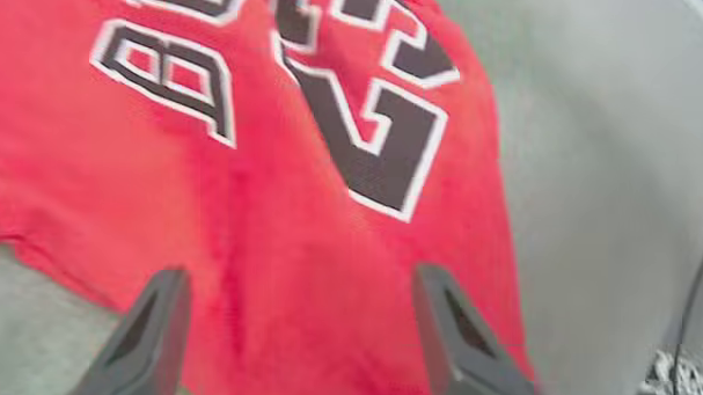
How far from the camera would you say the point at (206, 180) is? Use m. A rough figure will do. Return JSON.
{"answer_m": 0.21}
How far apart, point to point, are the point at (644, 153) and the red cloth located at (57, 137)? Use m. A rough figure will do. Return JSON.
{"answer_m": 0.33}
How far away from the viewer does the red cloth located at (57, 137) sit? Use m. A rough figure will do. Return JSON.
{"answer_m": 0.19}
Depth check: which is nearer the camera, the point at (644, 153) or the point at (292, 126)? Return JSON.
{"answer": "point at (292, 126)"}
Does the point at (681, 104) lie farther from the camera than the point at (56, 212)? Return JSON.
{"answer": true}
